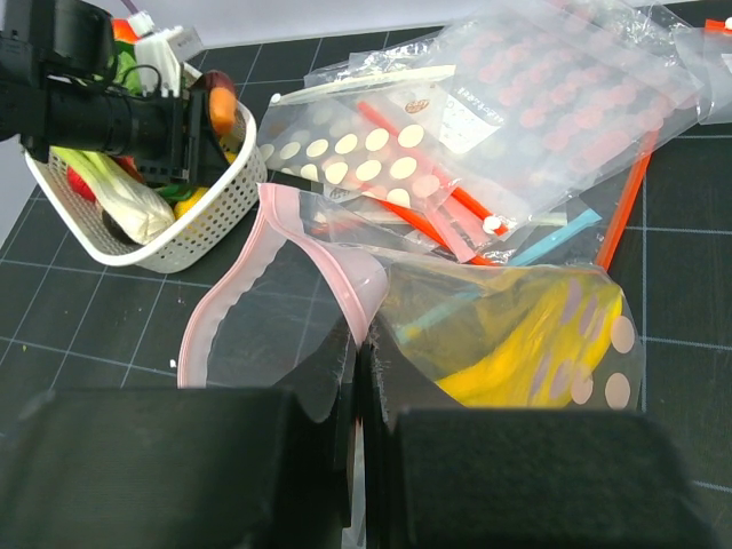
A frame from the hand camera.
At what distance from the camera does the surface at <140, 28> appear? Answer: 44.5 cm
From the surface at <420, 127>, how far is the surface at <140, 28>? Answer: 30.3 cm
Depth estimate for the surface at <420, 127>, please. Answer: 49.4 cm
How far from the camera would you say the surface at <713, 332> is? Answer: 36.7 cm
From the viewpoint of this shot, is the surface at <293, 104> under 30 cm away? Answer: No
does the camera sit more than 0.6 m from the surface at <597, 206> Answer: No
